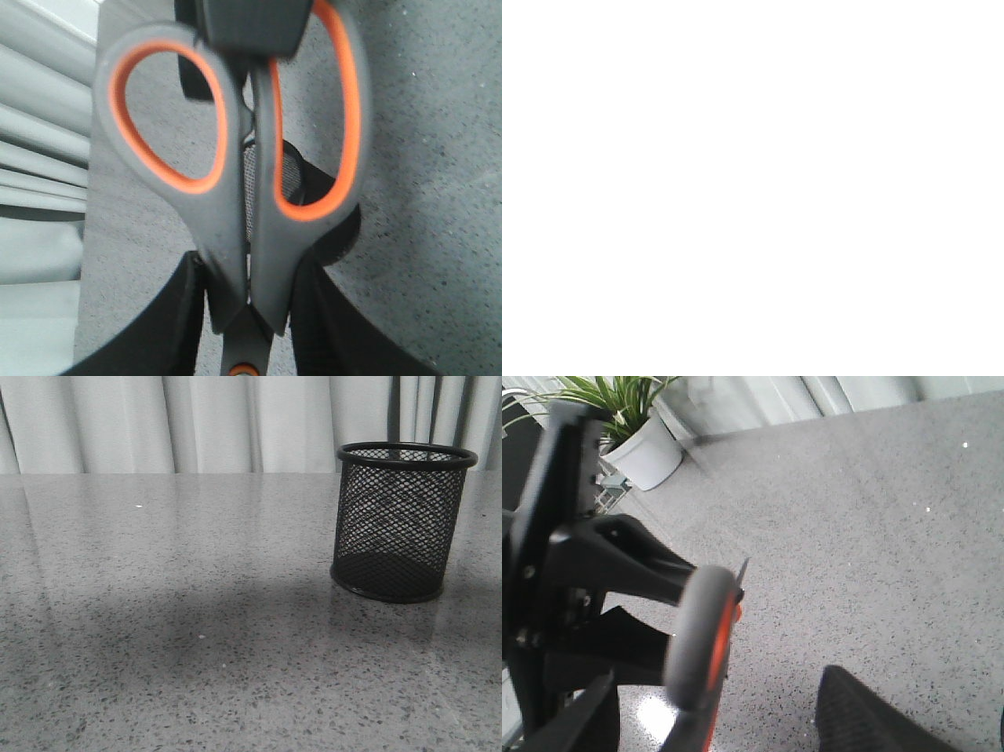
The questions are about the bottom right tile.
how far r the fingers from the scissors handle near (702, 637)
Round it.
About 2 centimetres
